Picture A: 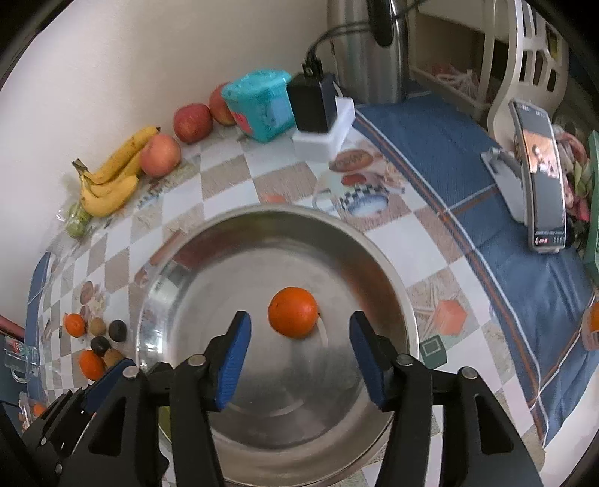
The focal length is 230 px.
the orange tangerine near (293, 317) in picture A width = 0.037 meters
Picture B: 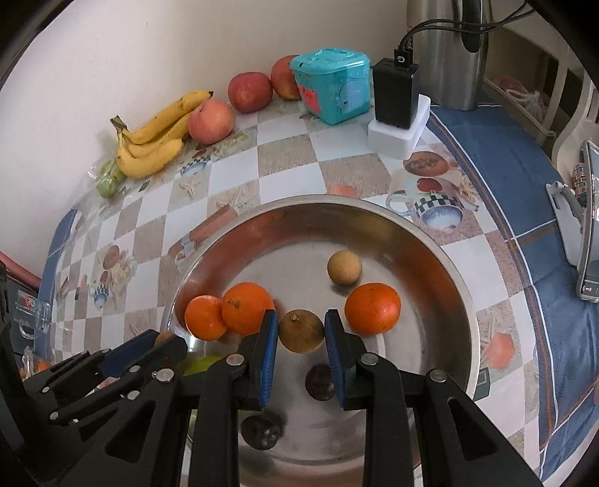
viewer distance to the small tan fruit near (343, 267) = 0.159 meters
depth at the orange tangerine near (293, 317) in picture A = 0.150 meters
